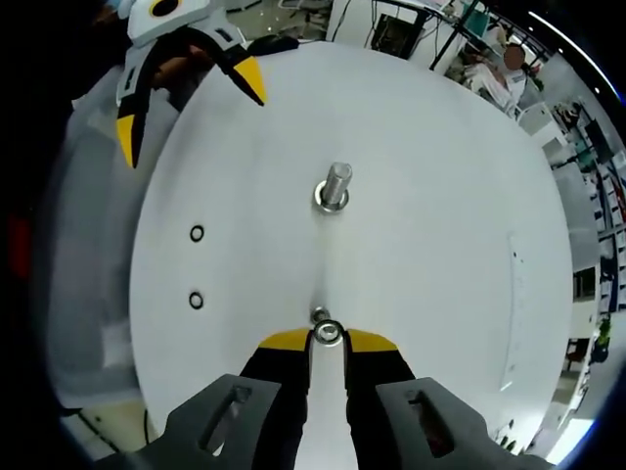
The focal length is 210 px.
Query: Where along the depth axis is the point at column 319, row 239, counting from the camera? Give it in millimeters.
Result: Around 212 mm
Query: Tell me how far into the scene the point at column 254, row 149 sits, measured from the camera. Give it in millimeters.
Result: Around 228 mm
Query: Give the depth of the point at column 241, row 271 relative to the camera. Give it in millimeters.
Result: Around 195 mm
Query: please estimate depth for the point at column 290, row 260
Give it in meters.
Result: Around 0.204 m
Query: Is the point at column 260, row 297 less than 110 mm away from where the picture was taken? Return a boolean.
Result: False
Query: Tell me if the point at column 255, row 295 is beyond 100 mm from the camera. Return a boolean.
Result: True
